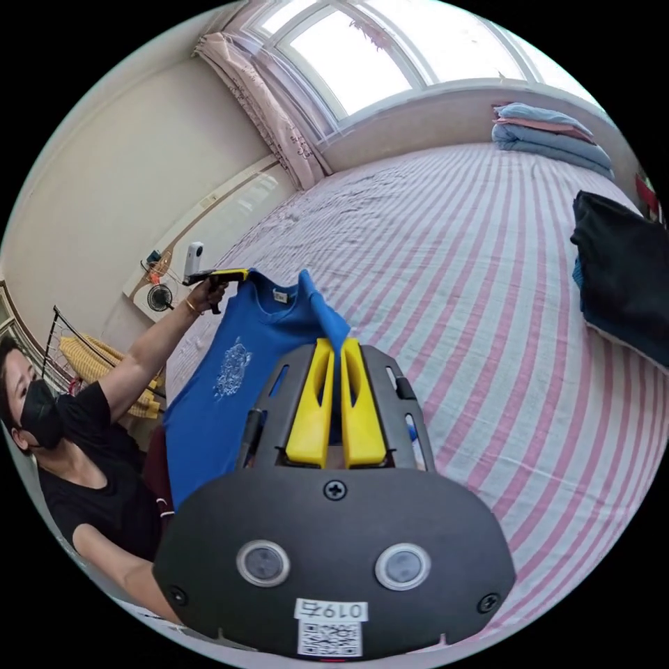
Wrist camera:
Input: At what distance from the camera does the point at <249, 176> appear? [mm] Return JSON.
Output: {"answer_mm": 1833}
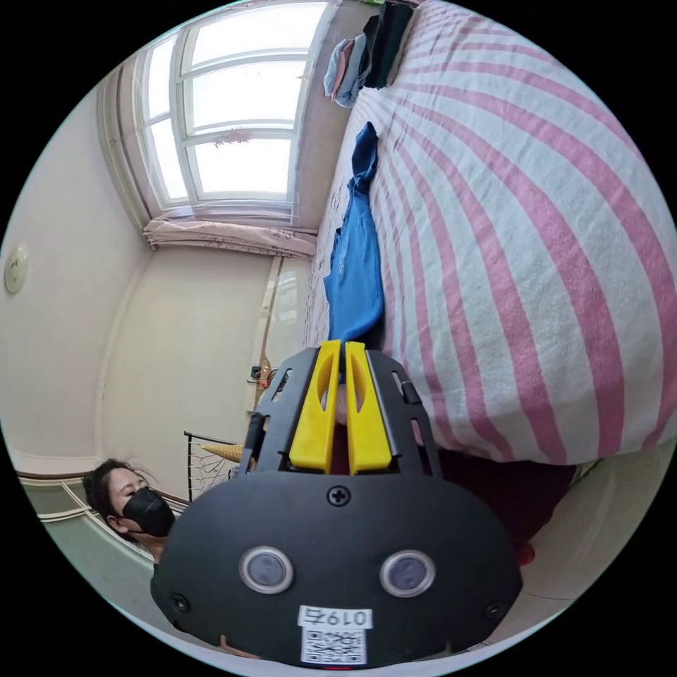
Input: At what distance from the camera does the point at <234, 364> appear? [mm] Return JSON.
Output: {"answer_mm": 2609}
